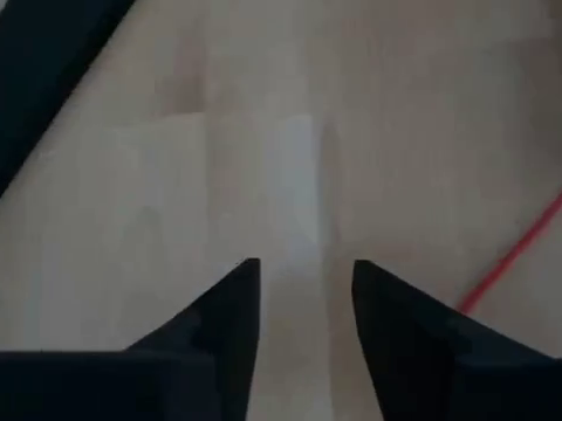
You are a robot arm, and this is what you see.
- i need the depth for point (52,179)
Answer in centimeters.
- About 17.5 cm.
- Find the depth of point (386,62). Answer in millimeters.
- About 156 mm.
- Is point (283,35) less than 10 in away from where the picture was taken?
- Yep.
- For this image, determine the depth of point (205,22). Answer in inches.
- About 6.9 in.
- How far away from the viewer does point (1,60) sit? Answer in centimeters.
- About 17.5 cm.
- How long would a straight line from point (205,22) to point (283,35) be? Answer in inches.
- About 1.5 in.
